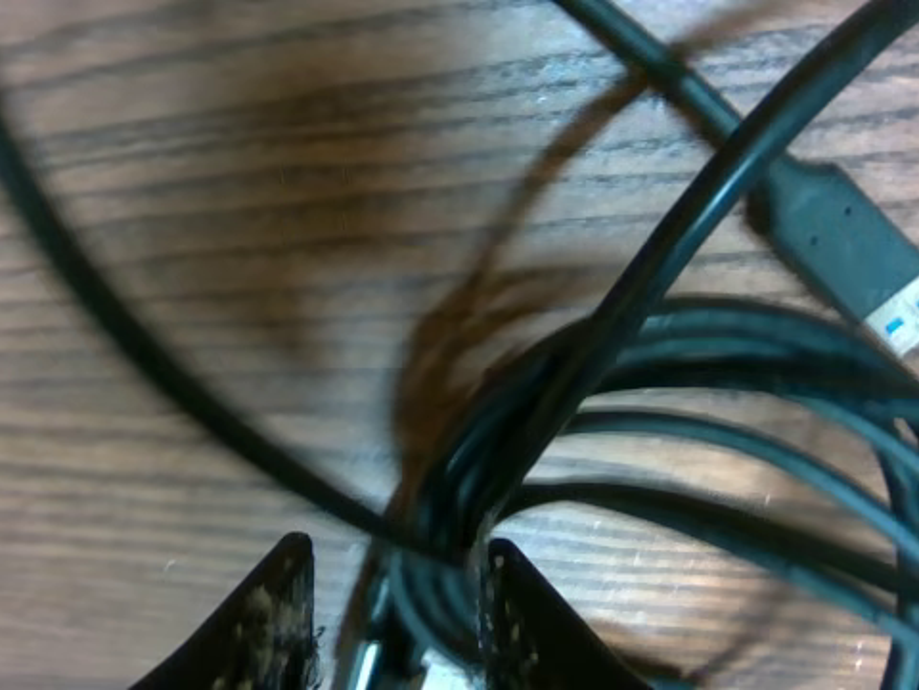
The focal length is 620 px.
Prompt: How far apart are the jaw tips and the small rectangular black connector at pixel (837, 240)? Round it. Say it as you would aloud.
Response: nine centimetres

